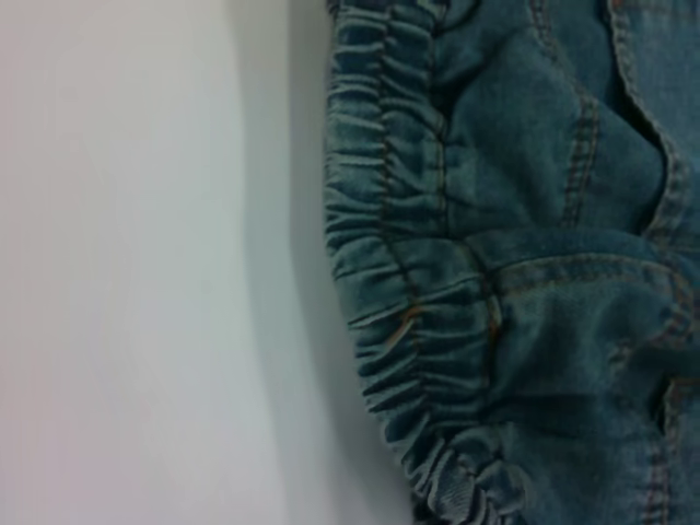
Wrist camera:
1. Tell me which of the point at (113, 399) and the elastic waist at (405, 273) sits nearer to the lens. Use a full sentence.
The nearer to the camera, of the point at (113, 399) and the elastic waist at (405, 273), is the point at (113, 399).
2. What's the depth to the point at (83, 365)? Use a full sentence.
Looking through the camera, the point at (83, 365) is about 16.9 cm away.
3. I'd like the distance from the camera to the point at (331, 175). Use a full sentence.
In this image, the depth of the point at (331, 175) is roughly 20.3 cm.
4. Find the real distance, not the image one, between the point at (520, 116) and the elastic waist at (405, 273). Use a full sentence.
A straight line from the point at (520, 116) to the elastic waist at (405, 273) would be 6.9 cm long.
5. From where this photo was taken, how far away is the point at (520, 116)? Use a full sentence.
In this image, the depth of the point at (520, 116) is roughly 22.2 cm.
6. Where along the depth axis is the point at (427, 240), counting from the camera? Use a full sentence.
The camera is separated from the point at (427, 240) by 20.7 cm.
7. Let me know the depth of the point at (377, 324). Use a full sentence.
Measured from the camera, the point at (377, 324) is 19.6 cm away.
8. What is the direct line distance between the point at (293, 140) and the point at (427, 240)? Use a full sentence.
distance from the point at (293, 140) to the point at (427, 240) is roughly 5.2 cm
